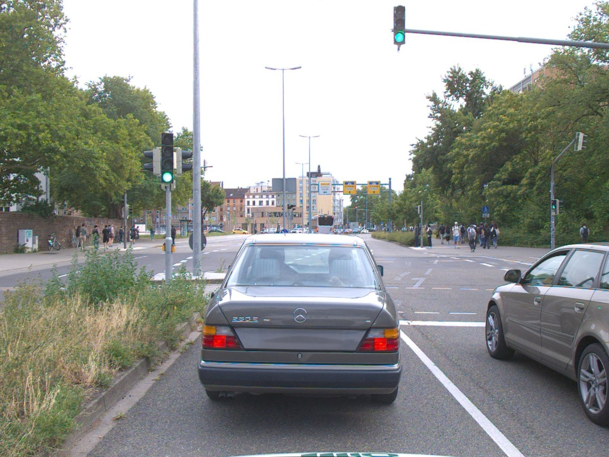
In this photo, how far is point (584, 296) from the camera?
543 centimetres

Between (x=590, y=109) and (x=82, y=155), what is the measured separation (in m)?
33.5

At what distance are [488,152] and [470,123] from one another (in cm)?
975

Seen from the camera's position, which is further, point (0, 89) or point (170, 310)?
point (0, 89)

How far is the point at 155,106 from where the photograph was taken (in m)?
72.2

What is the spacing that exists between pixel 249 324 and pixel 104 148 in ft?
116

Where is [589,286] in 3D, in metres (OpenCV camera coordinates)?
(2.54, 0.50, 5.45)

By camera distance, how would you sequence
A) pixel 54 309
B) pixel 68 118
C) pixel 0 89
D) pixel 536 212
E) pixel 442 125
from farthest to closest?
pixel 442 125 > pixel 536 212 > pixel 68 118 > pixel 0 89 > pixel 54 309

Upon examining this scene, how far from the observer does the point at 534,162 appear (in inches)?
2012

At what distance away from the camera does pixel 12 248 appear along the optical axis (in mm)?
36302

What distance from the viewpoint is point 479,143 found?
4898 cm

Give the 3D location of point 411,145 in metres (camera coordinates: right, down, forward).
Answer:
(12.59, -9.27, 71.90)

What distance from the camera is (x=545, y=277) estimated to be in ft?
22.2

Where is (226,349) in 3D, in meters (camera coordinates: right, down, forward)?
(-0.57, 0.83, 4.48)

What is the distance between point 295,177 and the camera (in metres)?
44.1

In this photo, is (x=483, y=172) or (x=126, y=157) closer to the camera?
(x=126, y=157)

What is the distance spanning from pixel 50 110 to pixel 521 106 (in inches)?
1476

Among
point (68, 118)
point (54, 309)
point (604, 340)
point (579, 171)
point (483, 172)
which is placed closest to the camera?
point (604, 340)

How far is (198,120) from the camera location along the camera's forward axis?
17.7m

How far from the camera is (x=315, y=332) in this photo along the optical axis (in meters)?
4.38

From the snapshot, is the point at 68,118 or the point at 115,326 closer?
the point at 115,326

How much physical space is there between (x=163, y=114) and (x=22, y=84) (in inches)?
1435

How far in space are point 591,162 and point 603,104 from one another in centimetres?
495
